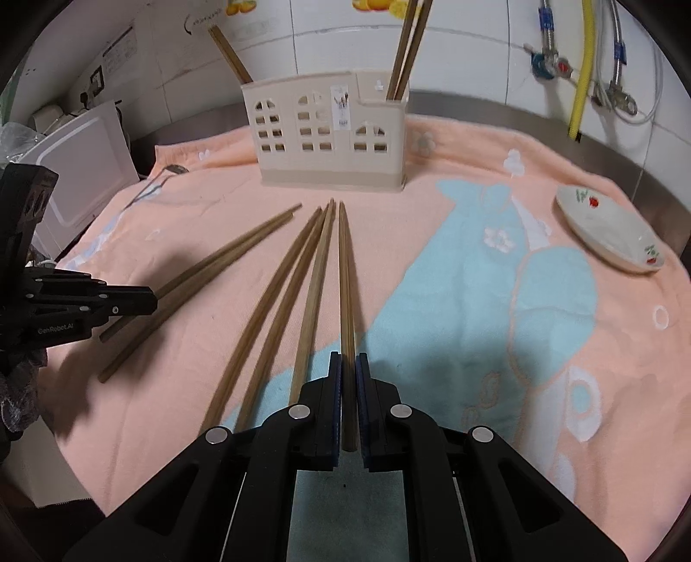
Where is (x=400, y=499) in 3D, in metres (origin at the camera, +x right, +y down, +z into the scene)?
(0.026, 0.096, 0.095)

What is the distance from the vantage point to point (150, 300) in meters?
0.17

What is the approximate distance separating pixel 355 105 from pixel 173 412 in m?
0.31

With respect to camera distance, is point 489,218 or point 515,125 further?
point 515,125

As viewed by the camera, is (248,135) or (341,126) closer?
(341,126)

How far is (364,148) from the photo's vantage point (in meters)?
0.26

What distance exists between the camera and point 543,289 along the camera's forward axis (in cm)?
17.5

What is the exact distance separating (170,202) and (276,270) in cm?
27.9

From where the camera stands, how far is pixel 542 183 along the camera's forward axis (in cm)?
29.3

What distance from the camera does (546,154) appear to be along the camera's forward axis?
0.886 feet

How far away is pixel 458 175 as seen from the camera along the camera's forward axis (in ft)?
1.07

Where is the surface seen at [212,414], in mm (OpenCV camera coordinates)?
(-76, 69, 127)

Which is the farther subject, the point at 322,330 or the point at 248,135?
the point at 248,135

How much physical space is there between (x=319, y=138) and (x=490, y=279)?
0.751 ft

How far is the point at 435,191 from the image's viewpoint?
0.29 m

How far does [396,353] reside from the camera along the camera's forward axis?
0.15 metres

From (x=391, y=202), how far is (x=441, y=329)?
0.555ft

